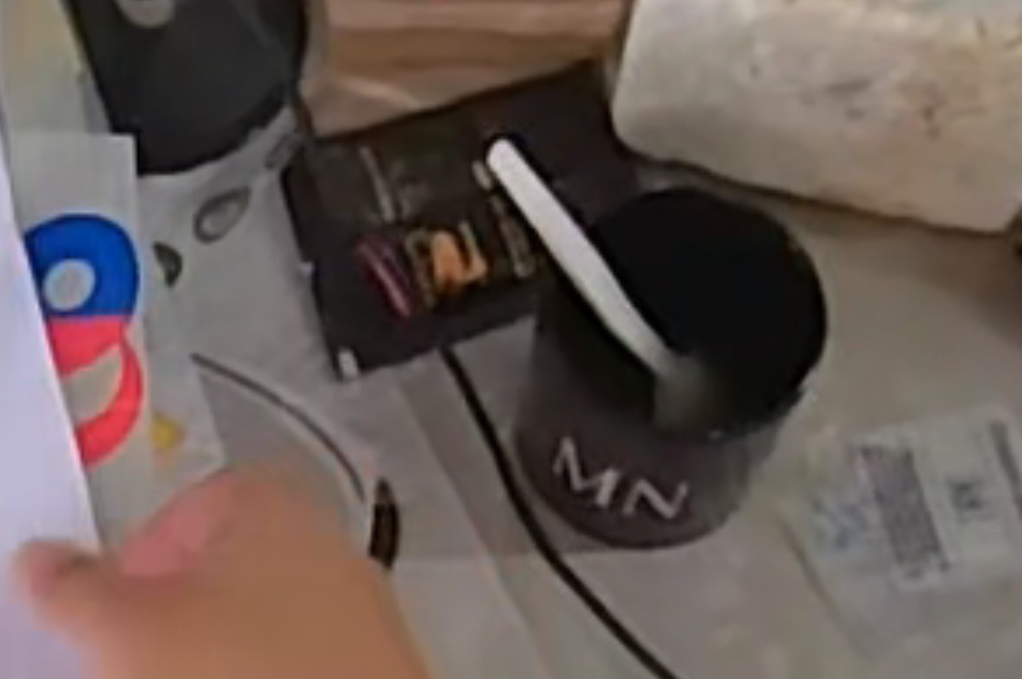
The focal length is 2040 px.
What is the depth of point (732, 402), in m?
0.585
